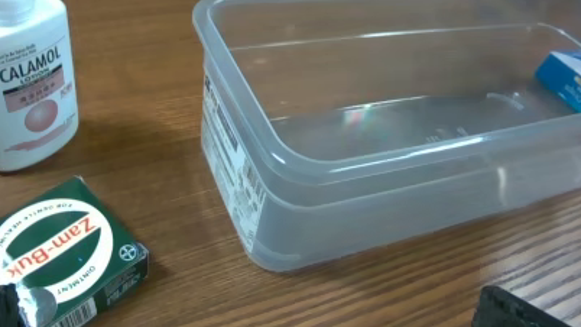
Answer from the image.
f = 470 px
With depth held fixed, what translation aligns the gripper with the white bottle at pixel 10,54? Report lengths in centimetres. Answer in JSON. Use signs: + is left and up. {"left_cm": 11, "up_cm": 1}
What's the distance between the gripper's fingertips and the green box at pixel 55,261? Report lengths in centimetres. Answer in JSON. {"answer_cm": 15}
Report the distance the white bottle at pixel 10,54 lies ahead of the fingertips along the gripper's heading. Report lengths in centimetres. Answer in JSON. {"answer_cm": 15}
